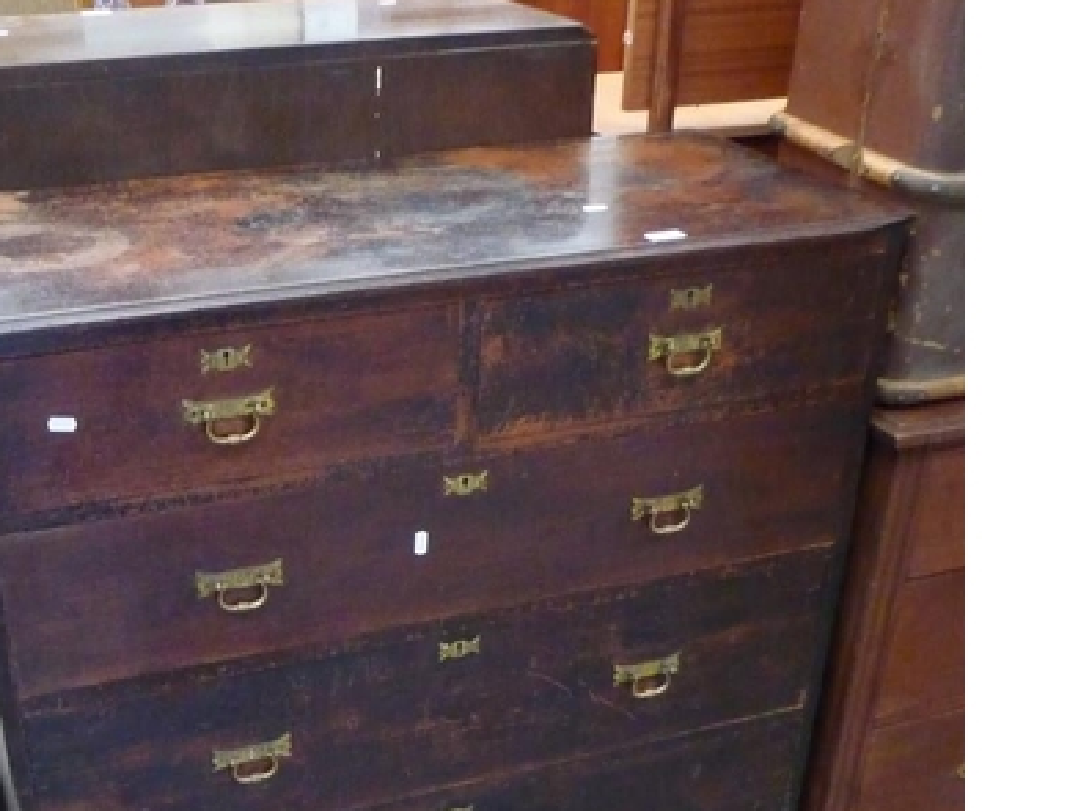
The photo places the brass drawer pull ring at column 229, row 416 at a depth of 2.31 m.
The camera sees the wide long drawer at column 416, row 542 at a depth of 2.46 m.
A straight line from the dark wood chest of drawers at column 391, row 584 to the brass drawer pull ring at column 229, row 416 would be 0.31 m long.
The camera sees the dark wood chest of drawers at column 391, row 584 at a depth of 2.47 m.
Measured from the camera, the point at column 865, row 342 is 2.57 m away.
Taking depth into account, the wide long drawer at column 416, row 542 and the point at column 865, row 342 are 0.62 m apart.
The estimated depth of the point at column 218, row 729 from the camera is 2.48 m.
